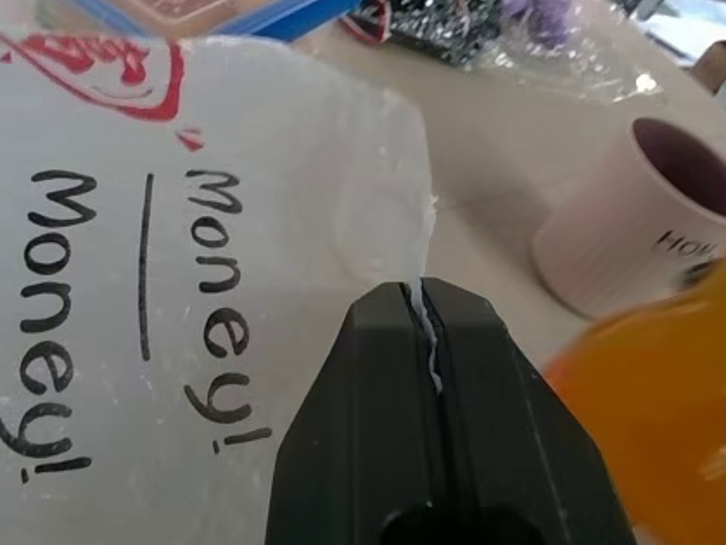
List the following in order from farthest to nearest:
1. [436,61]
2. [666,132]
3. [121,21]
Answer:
[436,61] → [666,132] → [121,21]

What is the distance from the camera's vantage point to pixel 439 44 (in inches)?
19.00

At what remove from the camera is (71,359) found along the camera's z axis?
3.78 inches

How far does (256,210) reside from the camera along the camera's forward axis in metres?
0.12

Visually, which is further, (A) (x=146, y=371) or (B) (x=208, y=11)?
(B) (x=208, y=11)

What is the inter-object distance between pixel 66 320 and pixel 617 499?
0.252 feet

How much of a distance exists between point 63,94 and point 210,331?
0.200 ft

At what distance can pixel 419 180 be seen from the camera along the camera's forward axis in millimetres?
133

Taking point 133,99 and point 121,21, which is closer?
point 133,99

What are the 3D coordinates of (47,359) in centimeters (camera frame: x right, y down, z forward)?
(-4.5, 1.2, 9.5)

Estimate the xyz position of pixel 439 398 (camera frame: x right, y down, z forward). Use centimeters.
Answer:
(0.8, 1.3, 7.2)

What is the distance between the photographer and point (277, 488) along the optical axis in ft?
0.22

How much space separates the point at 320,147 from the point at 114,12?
0.572 ft

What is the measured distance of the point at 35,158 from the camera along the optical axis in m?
0.12

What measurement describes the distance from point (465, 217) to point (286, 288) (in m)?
0.30

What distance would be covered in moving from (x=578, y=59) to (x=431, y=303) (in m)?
0.56

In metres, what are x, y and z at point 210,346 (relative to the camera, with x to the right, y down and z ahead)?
(-0.023, 0.011, 0.104)

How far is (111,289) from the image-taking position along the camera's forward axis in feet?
0.34

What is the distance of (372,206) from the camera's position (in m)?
0.13

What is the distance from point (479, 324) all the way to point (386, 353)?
0.044ft

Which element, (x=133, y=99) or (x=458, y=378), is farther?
(x=133, y=99)

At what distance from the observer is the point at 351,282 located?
114mm

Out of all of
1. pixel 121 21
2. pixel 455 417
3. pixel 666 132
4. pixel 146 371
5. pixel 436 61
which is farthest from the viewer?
pixel 436 61
